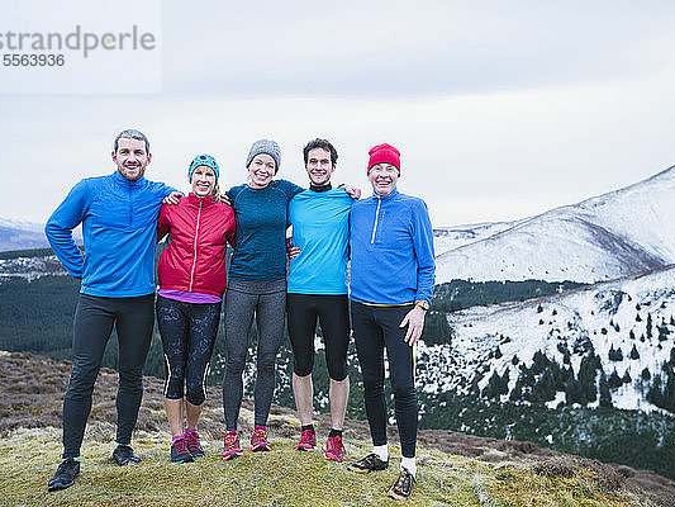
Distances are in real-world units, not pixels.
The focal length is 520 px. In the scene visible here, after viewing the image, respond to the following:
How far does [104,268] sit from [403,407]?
371 centimetres

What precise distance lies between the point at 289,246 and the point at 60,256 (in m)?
2.64

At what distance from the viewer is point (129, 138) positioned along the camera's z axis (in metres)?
6.04

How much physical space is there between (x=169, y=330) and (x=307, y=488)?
7.77ft

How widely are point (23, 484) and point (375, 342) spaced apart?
4.33 m

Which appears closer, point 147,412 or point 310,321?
point 310,321

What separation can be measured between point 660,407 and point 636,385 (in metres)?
2.68

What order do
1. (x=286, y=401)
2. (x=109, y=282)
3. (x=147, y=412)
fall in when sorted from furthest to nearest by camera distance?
(x=286, y=401), (x=147, y=412), (x=109, y=282)

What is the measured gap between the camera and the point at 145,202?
613cm

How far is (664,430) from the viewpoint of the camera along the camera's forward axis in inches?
1171

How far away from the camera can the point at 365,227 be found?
6.15 meters

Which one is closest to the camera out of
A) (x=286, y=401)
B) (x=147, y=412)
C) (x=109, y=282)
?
(x=109, y=282)

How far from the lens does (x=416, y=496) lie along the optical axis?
19.8ft

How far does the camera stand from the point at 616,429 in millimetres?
31597

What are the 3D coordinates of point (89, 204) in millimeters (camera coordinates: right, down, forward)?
(-2818, -554, 5950)

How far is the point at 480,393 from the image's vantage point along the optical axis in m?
41.7

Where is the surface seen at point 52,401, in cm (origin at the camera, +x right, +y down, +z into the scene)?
(-1089, 564, 2007)

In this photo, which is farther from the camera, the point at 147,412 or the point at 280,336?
the point at 147,412

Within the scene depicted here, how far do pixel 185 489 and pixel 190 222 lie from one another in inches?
115

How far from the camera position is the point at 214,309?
628 cm

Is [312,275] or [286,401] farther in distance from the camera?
[286,401]

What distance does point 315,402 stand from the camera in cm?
4622

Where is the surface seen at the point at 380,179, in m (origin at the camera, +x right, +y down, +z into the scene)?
(0.51, -0.87, 6.09)
